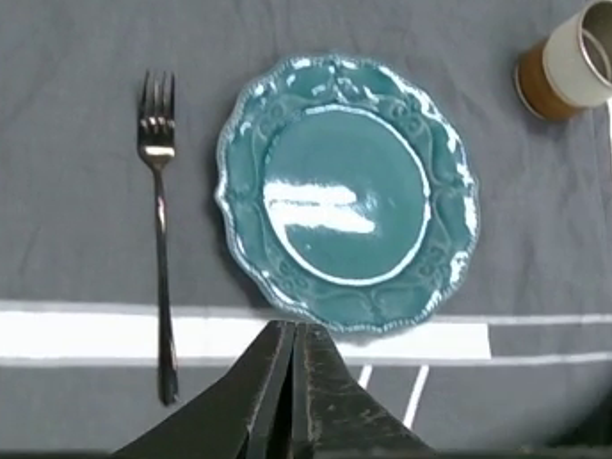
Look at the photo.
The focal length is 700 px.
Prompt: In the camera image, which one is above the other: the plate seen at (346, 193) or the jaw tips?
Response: In the camera image, the plate seen at (346, 193) is above the jaw tips.

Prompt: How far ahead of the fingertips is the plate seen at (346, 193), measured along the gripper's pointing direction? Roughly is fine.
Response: Estimated 27 cm.

